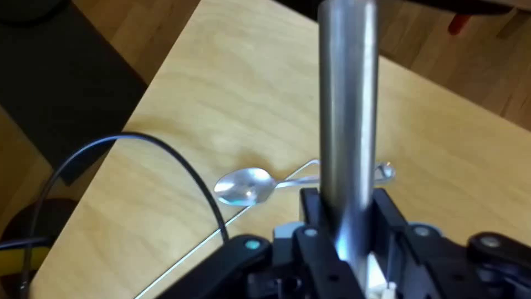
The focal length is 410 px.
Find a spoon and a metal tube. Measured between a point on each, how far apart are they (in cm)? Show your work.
Spoon: pixel (245, 186), depth ≈ 43.6 cm
Metal tube: pixel (347, 11), depth ≈ 12.6 cm
Gap across the image ≈ 8.6 cm
Depth gap = 43.6 - 12.6 = 31.0 cm
Total distance = sqrt(gap across the image^2 + depth gap^2) = sqrt(8.6^2 + 31.0^2) = 32.2 cm
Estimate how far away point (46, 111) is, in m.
1.26
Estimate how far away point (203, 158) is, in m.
0.46
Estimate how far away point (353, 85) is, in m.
0.13
